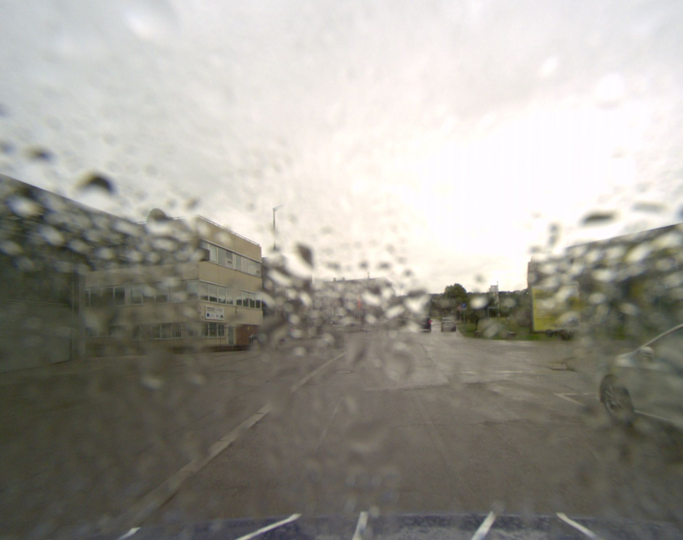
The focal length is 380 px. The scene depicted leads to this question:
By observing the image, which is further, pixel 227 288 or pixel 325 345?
pixel 227 288

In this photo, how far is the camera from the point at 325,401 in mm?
7645

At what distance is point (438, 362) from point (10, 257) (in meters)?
16.5

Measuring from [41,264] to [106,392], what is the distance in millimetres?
9408

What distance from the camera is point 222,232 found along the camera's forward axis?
109 feet

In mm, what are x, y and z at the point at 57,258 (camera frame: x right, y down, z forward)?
(-11243, -330, 16249)

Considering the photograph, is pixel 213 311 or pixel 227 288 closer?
pixel 213 311

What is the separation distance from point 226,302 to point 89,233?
68.2 feet

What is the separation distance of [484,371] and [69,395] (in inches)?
468

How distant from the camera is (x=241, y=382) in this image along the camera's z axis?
10.2 meters

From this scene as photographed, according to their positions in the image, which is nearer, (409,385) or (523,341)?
(409,385)

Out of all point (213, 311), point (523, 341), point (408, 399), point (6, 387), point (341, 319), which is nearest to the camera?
point (408, 399)

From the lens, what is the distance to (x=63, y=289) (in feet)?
53.7

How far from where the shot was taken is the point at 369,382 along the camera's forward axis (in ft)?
35.5

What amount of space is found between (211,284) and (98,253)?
17.4 metres

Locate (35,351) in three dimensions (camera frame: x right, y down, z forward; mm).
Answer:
(-11409, 3141, 14862)

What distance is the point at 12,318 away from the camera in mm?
14334

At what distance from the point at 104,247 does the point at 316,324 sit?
29610mm

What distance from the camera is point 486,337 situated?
3317 cm

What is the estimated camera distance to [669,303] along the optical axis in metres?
11.2

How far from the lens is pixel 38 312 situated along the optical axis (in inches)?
600

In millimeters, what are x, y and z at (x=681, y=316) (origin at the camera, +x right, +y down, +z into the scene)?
(9839, 1324, 10347)

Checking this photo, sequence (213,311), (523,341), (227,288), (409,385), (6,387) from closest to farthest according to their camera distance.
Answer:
(409,385)
(6,387)
(523,341)
(213,311)
(227,288)
